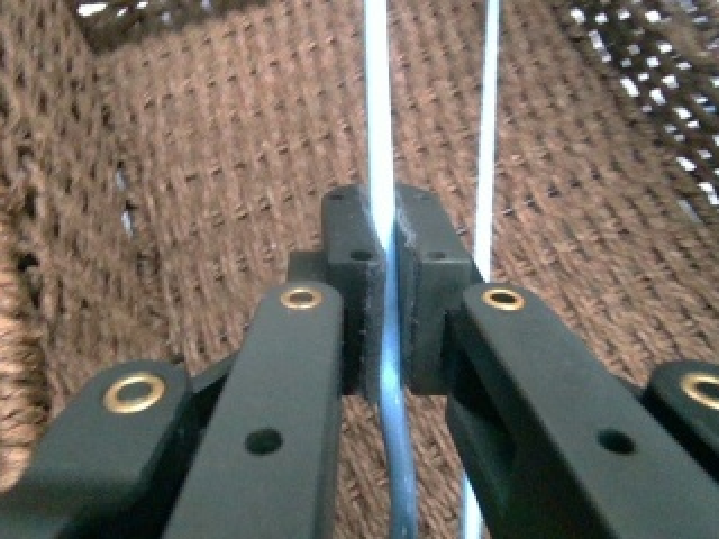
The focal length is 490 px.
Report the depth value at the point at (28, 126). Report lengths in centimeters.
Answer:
About 12.4cm from the camera.
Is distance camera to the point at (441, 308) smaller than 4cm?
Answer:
No.
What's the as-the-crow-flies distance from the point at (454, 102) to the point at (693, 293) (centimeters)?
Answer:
Around 13.8cm.
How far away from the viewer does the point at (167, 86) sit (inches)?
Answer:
I'd say 9.5in.
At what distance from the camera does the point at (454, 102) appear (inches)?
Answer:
I'd estimate 9.7in.
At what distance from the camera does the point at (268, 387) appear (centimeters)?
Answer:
It's roughly 6.1cm from the lens.
